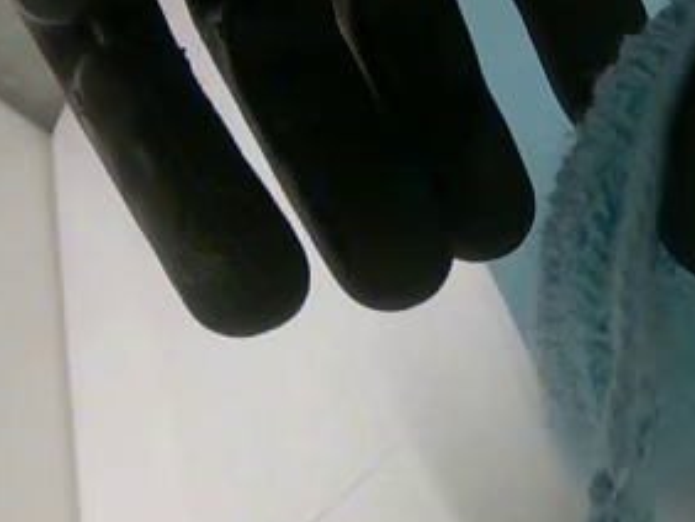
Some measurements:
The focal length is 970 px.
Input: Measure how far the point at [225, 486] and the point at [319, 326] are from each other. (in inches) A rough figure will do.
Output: About 3 in, straight-line.
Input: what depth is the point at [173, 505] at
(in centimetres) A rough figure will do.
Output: Somewhere near 38 cm.
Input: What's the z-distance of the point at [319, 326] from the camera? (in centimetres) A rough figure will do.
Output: It's 37 cm away.
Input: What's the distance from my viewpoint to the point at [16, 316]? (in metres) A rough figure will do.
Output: The depth is 0.53 m.
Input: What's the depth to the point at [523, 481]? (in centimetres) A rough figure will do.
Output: The point at [523, 481] sits about 25 cm away.
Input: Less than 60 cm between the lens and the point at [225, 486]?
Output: yes
